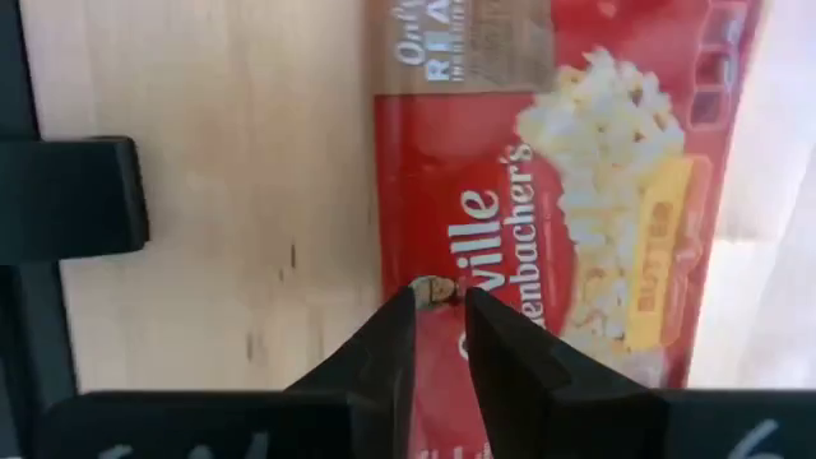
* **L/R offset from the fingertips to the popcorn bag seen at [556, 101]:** 0.029 m to the right
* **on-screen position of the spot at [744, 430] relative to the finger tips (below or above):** below
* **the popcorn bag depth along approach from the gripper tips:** 0.015 m
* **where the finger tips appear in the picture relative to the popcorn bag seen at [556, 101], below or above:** below
